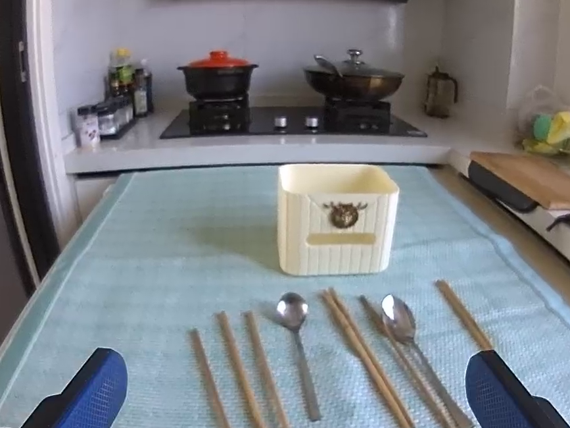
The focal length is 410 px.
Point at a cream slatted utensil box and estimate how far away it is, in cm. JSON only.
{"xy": [335, 209], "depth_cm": 52.6}
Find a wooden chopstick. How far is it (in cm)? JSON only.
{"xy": [196, 340], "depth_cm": 44.9}
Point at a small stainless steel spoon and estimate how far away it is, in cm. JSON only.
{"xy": [397, 317], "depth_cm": 46.4}
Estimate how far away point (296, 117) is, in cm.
124.8
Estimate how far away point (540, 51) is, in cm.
98.7
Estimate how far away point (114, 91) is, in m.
1.21
